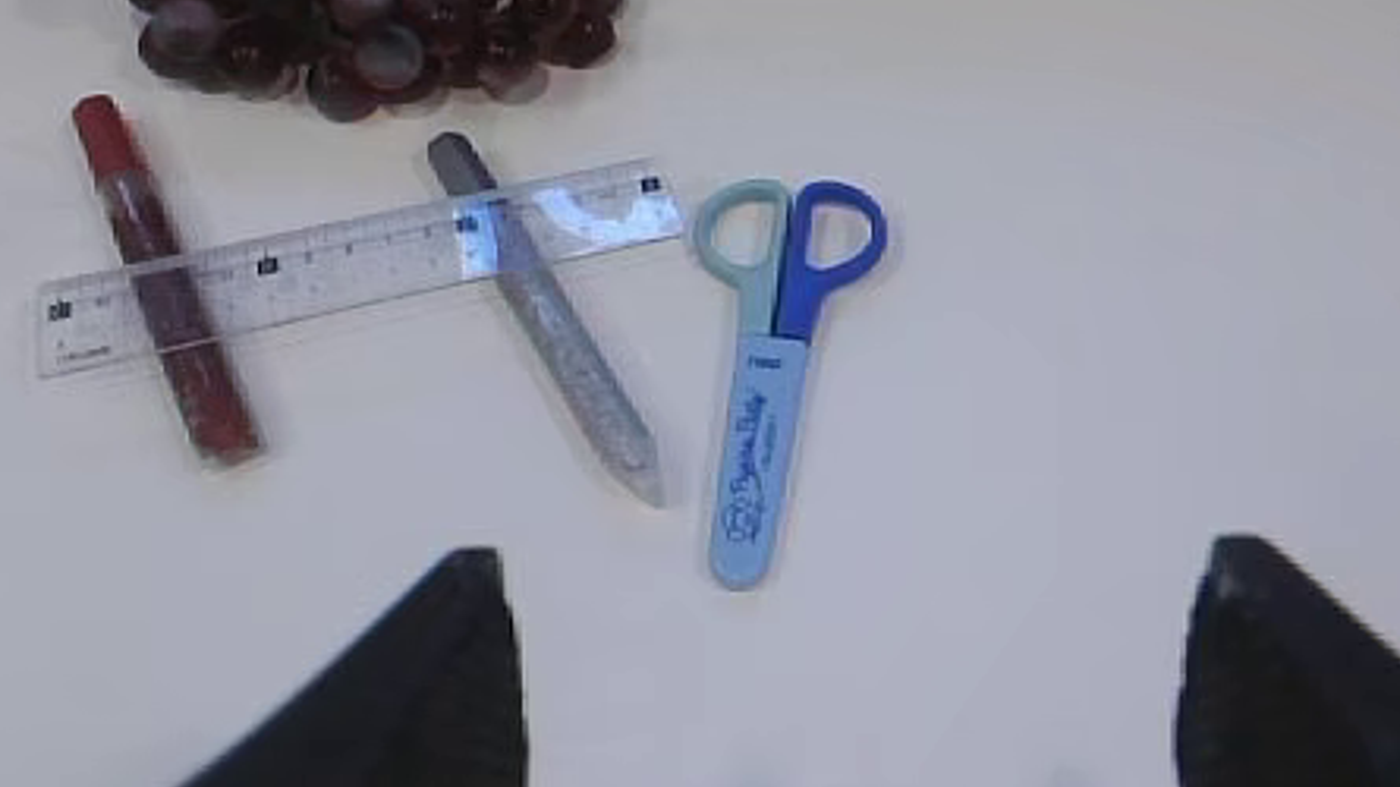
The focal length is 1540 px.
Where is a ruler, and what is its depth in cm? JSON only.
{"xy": [341, 266], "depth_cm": 39.9}
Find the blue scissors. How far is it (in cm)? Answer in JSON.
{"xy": [781, 291], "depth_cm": 41.0}
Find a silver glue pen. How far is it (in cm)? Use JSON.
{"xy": [530, 288], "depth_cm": 39.9}
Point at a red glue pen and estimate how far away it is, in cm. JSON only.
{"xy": [196, 360], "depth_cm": 38.2}
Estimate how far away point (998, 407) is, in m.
0.40
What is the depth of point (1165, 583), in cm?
37.0
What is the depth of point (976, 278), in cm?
42.4
